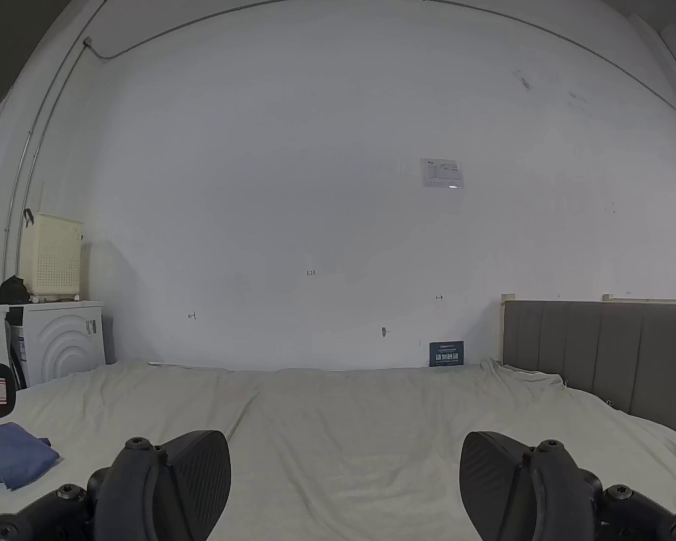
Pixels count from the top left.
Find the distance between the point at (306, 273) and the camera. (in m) It's 1.333 m away.
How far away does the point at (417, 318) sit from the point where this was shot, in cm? That's 128.5 cm.
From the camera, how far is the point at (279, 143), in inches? Maybe 55.8 in.
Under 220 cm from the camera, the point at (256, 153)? Yes
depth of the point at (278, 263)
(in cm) Roughly 134.5 cm from the viewpoint.
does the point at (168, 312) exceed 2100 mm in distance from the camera No
